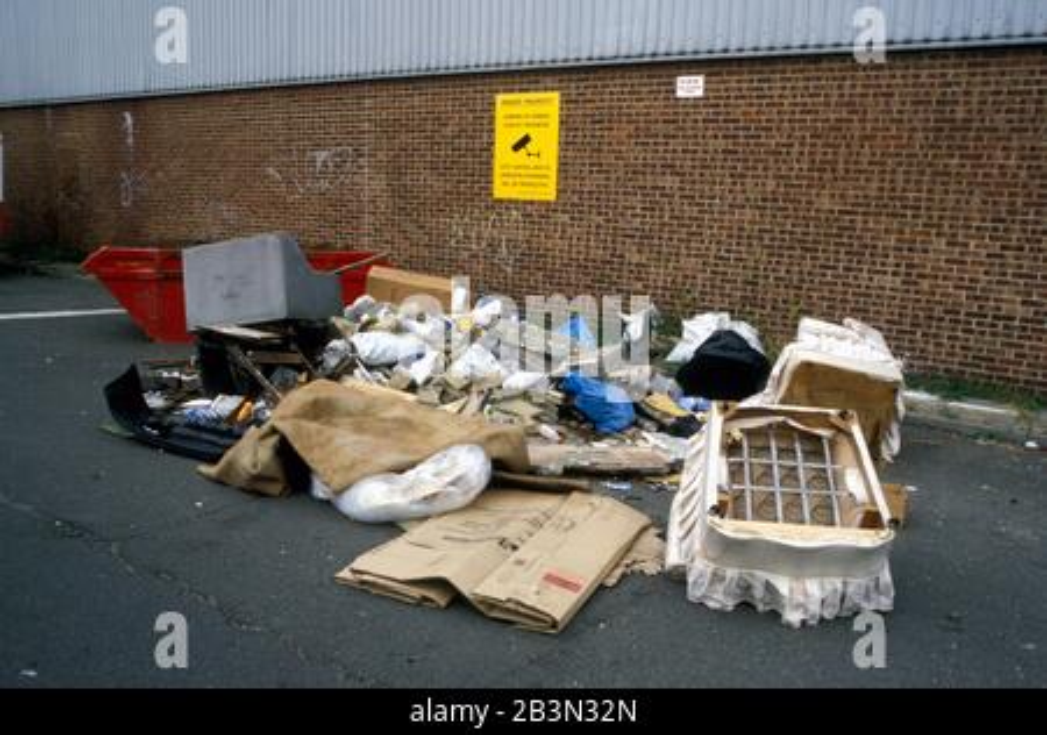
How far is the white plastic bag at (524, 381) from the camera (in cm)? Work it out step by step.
Opposite edges: (501, 387), (546, 374)
Real span ≈ 35.7 cm
Span in pixels = √((546 - 501)² + (387 - 374)²) = 47 px
Focal length ≈ 870 px
Distance from the camera = focal length × real span / span in pixels = 870 × 35.7 / 47 = 660.8 cm
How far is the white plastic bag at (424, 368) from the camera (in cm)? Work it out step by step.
Opposite edges: (410, 380), (444, 355)
Real span ≈ 33.8 cm
Span in pixels = √((444 - 410)² + (380 - 355)²) = 42 px
Distance from the camera = focal length × real span / span in pixels = 870 × 33.8 / 42 = 700.1 cm
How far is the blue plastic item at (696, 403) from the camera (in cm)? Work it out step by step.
Opposite edges: (678, 402), (710, 406)
Real span ≈ 25.7 cm
Span in pixels = √((710 - 678)² + (406 - 402)²) = 32 px
Distance from the camera = focal length × real span / span in pixels = 870 × 25.7 / 32 = 698.7 cm
